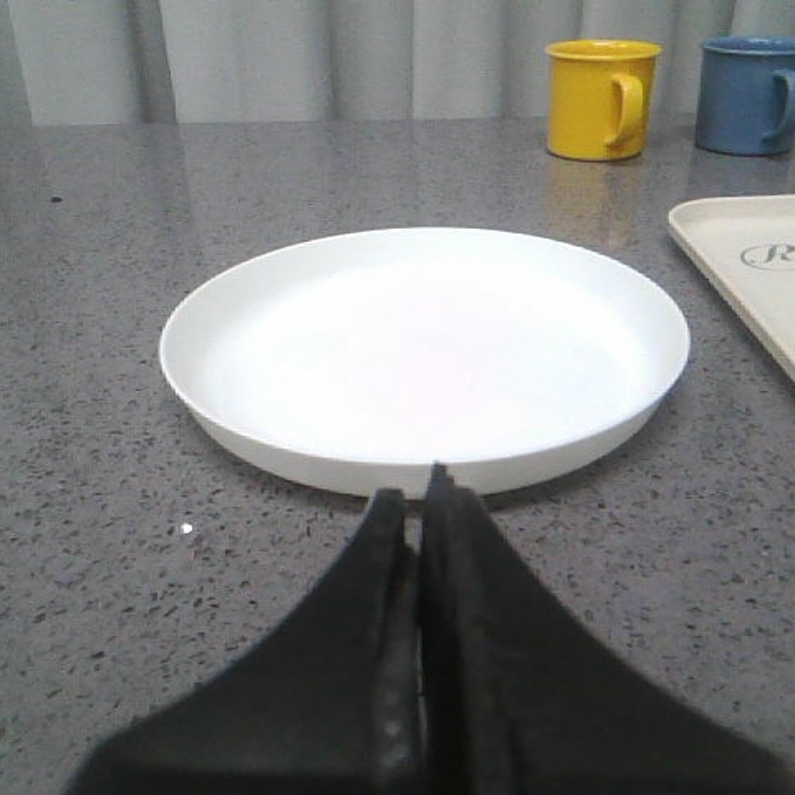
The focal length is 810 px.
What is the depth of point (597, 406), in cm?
27.2
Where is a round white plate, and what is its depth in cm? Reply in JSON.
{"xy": [358, 360], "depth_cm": 30.7}
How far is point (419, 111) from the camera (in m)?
0.70
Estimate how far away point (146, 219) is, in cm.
46.8
